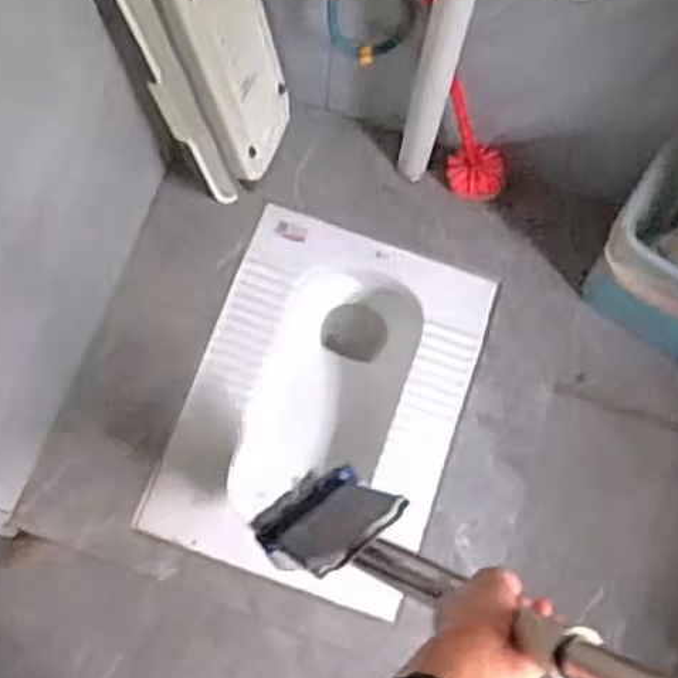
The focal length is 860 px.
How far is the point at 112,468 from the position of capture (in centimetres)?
126.9

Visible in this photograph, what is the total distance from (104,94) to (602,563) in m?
1.016

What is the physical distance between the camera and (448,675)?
1.531ft

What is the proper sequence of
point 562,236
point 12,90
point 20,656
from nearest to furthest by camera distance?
point 12,90 < point 20,656 < point 562,236

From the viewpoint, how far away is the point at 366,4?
113.1cm

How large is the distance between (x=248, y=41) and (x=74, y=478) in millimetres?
672

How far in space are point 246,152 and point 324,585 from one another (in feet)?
2.097

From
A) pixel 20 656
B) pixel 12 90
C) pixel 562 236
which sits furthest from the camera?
pixel 562 236

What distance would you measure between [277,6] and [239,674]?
3.264 feet

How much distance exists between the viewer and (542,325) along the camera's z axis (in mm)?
1402

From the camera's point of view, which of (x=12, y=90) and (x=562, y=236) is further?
(x=562, y=236)

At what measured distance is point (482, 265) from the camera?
4.709 ft

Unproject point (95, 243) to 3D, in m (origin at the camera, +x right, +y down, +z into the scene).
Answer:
(-0.349, -0.137, 1.228)

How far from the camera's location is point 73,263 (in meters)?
1.174

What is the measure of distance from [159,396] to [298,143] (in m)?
0.470

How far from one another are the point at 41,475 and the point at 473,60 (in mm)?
897

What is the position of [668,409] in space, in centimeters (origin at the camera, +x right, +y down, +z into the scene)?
(52.8, 11.2, 137.5)

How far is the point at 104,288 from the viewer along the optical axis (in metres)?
1.293

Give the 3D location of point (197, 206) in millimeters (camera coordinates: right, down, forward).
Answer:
(-222, -209, 1348)

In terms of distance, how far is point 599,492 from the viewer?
137.8 cm

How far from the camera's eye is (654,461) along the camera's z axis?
54.33 inches

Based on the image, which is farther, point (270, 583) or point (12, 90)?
point (270, 583)

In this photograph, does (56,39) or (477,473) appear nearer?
(56,39)
